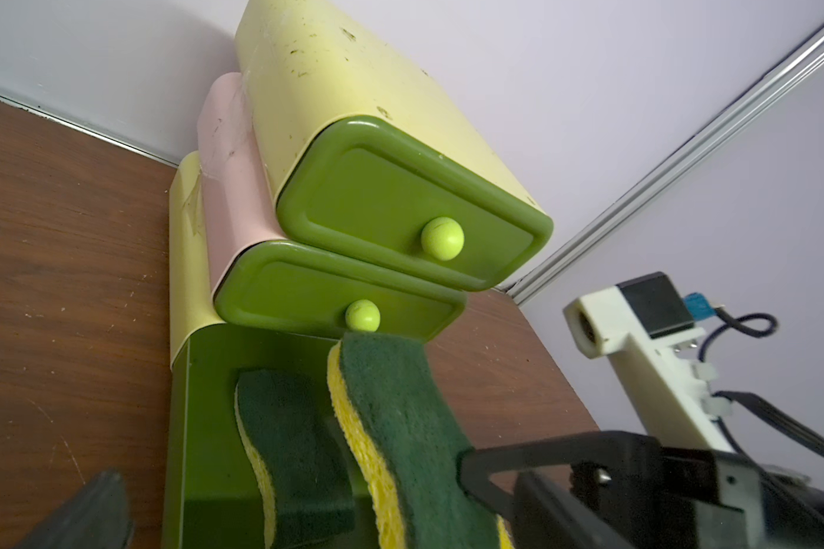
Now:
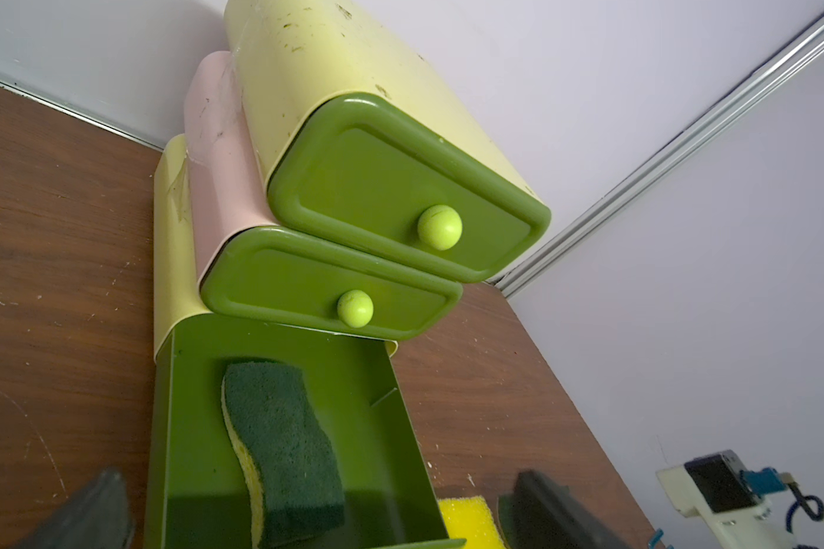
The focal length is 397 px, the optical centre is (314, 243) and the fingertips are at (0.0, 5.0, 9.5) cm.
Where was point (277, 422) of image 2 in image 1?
[288, 429]
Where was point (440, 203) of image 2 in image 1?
[442, 216]
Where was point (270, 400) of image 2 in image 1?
[281, 407]
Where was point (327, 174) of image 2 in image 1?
[333, 191]
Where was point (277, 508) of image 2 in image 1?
[289, 511]
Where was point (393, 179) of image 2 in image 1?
[396, 194]
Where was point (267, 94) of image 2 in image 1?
[276, 116]
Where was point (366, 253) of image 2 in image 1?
[372, 264]
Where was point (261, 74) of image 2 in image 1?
[270, 97]
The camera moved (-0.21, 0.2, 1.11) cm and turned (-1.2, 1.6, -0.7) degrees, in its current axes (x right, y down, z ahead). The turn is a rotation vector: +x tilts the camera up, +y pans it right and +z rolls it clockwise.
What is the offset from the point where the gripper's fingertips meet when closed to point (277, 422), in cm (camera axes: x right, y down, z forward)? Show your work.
Same point in image 1: (288, 429)
Lens distortion: small
With the camera's turn undone = (288, 429) rotated by (1.2, -1.6, 0.7) degrees = (275, 419)
Shift in y = 419 - 422 = -3 px, too small to triangulate
Depth by eye ≈ 28.6 cm
Right of the camera ≈ -2.7 cm
Down from the camera ≈ 12.1 cm
Offset = (right, down, depth) - fingertips = (-2.7, 12.1, 28.6) - (0.0, 5.0, 9.5) = (-2.7, 7.1, 19.1) cm
Between the fingers? no
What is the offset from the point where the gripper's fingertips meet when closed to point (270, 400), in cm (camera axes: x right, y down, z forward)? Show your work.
Same point in image 1: (281, 407)
Lens distortion: small
With the camera's turn undone = (281, 407) rotated by (1.2, -1.6, 0.7) degrees = (268, 397)
Shift in y = 397 - 400 = -3 px, too small to triangulate
Depth by eye ≈ 29.4 cm
Right of the camera ≈ -3.3 cm
Down from the camera ≈ 10.9 cm
Offset = (right, down, depth) - fingertips = (-3.3, 10.9, 29.4) - (0.0, 5.0, 9.5) = (-3.3, 5.9, 19.9) cm
Between the fingers? no
